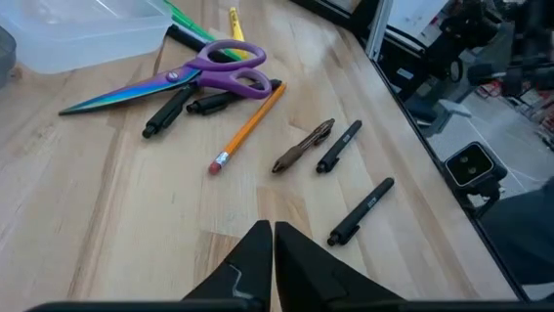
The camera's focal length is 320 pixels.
(1) Scanning the image from left to right, would you reach the brown pen at 320,133 before or after the gripper?
Solution: after
(2) Treating the picture as a map oriented with south at the top, which is further south: the orange pencil at 244,132 or the yellow marker at 235,24?
Solution: the yellow marker
(3) If the two were slid sideways, each keeping its distance from the camera, until they overlapped in the picture, which of the orange pencil at 244,132 or the yellow marker at 235,24 would be partly hidden?
Solution: the yellow marker
(4) Suppose someone exchanges the positions of the yellow marker at 235,24 and the brown pen at 320,133; where would the brown pen at 320,133 sit relative to the yellow marker at 235,24 in the photo, left or right?
Solution: left
